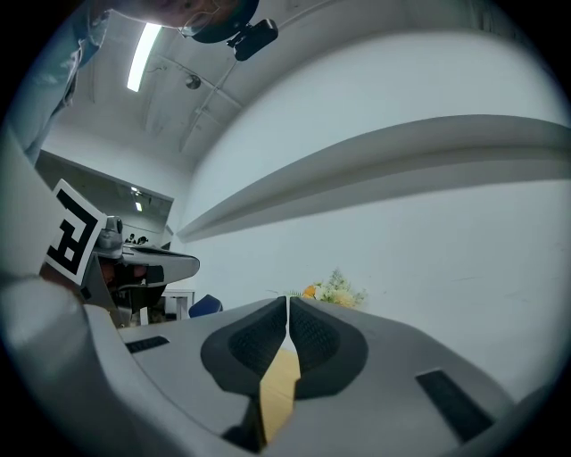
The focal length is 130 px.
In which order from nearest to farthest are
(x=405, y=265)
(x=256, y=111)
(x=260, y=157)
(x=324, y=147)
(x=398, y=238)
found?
1. (x=405, y=265)
2. (x=398, y=238)
3. (x=324, y=147)
4. (x=260, y=157)
5. (x=256, y=111)

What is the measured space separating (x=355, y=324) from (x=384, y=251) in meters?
0.42

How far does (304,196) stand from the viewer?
0.63 meters

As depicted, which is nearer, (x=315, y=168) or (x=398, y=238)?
(x=398, y=238)

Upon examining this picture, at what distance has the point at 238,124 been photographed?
1.25m

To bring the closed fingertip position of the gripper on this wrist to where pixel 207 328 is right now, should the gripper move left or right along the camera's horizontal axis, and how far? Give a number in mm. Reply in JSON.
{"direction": "left", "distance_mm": 37}

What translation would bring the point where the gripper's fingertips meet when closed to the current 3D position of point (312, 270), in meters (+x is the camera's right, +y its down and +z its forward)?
(0.106, 0.113, 0.409)

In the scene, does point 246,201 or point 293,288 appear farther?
point 246,201

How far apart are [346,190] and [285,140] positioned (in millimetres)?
357

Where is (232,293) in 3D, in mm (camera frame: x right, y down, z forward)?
(-361, 428, 801)

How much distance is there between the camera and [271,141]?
0.64 meters

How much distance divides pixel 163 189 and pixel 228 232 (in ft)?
7.50

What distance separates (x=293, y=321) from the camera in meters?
0.10

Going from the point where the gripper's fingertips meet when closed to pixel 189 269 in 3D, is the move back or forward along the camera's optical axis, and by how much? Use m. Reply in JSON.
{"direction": "forward", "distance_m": 0.039}

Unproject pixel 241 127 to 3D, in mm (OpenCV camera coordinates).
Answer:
(-460, -1006, 1127)

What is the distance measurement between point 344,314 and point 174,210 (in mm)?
3001

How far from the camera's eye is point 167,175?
205.6 centimetres

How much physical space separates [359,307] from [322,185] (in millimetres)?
505

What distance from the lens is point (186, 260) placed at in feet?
0.47

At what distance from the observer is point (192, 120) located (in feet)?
5.67

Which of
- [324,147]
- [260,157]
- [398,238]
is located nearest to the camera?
[398,238]

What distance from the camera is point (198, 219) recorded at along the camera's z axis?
3.918 feet

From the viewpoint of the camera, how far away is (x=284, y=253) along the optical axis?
24.53 inches

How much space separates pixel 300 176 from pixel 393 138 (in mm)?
383

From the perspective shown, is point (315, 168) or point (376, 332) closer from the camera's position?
point (376, 332)

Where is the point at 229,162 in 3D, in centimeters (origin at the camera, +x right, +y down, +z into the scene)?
(-46.1, -52.8, 97.0)

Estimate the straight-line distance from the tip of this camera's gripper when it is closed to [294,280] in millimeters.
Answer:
478
